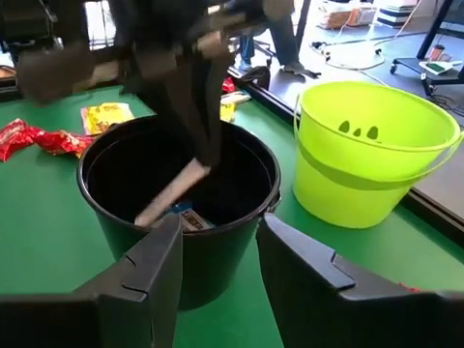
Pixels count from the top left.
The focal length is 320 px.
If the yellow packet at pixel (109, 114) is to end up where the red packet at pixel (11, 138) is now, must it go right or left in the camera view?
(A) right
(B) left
(B) left
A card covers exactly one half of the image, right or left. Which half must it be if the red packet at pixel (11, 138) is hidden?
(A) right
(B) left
(B) left
